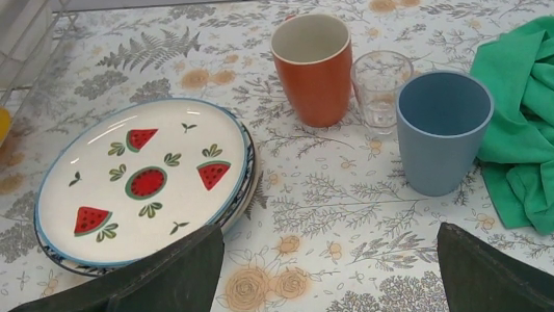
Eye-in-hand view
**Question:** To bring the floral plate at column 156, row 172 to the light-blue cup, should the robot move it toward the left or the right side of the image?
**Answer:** Right

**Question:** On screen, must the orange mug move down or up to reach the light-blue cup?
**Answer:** Down

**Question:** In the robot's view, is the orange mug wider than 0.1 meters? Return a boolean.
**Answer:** False

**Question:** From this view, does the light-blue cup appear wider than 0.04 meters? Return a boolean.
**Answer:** True

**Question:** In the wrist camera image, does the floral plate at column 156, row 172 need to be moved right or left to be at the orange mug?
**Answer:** Right

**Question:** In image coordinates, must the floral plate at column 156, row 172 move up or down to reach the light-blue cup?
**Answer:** Up

